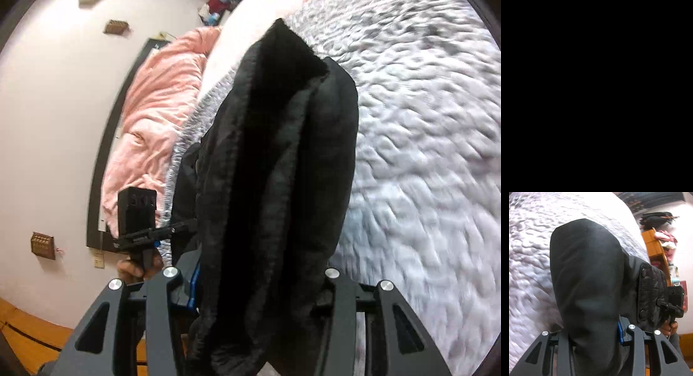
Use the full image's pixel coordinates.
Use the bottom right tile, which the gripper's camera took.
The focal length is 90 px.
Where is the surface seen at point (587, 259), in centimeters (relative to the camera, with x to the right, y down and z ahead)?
(-1.1, -2.1, 7.0)

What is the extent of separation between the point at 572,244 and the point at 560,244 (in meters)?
0.015

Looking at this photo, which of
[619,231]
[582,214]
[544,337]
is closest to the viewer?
[544,337]

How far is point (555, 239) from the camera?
0.252 feet

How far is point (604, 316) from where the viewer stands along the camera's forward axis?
7.0 cm

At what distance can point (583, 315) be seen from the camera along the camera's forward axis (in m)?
0.066

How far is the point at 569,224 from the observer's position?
0.071 metres

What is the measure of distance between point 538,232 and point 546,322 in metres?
0.161

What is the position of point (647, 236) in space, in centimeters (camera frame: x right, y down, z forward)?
(123.0, -128.3, 181.2)

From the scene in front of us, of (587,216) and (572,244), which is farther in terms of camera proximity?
(587,216)

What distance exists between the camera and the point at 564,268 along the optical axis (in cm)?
7.3

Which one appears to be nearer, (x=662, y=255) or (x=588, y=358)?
(x=588, y=358)

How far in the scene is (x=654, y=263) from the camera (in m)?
1.859

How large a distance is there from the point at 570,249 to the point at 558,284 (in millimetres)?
34

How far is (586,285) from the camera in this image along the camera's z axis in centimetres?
6.8

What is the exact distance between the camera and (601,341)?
6.5 centimetres

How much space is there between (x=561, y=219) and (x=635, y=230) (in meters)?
0.695
